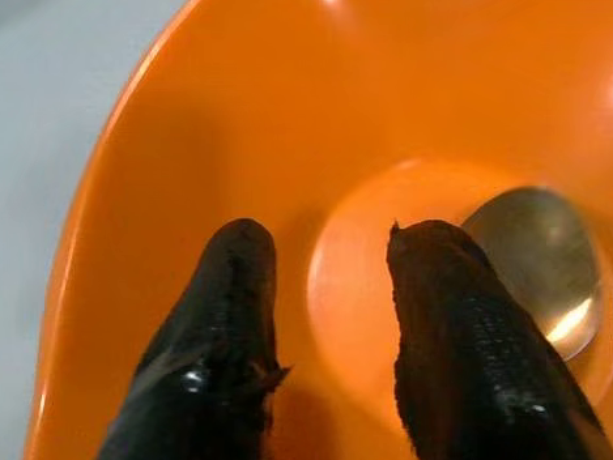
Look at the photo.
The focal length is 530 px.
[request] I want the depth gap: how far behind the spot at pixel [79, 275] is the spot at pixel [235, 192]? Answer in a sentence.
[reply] The additional distance from the camera to the spot at pixel [235, 192], beyond the spot at pixel [79, 275], is 33 mm.
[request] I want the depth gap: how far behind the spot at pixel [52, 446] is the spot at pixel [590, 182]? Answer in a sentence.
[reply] The additional distance from the camera to the spot at pixel [590, 182], beyond the spot at pixel [52, 446], is 55 mm.
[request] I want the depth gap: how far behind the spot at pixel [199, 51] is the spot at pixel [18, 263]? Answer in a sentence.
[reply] The additional distance from the camera to the spot at pixel [18, 263], beyond the spot at pixel [199, 51], is 39 mm.
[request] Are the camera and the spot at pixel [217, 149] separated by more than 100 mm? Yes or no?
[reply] yes
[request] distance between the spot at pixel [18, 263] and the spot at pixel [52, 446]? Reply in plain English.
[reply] Straight-line distance, the spot at pixel [18, 263] to the spot at pixel [52, 446]: 94 mm.
